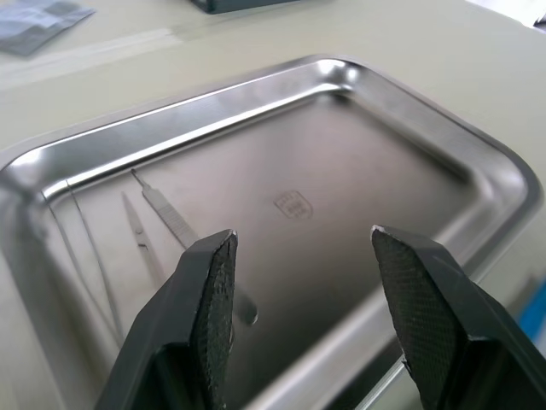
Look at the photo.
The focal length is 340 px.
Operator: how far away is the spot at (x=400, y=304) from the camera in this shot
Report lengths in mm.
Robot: The spot at (x=400, y=304) sits about 84mm away.
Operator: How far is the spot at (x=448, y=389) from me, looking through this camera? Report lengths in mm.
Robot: 63mm from the camera.
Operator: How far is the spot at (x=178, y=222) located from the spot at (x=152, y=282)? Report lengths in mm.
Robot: About 40mm.
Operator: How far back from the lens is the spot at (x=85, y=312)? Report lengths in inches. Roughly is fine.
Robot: About 6in.
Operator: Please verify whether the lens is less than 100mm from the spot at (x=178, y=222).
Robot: no
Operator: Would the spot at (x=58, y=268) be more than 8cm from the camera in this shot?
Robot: yes
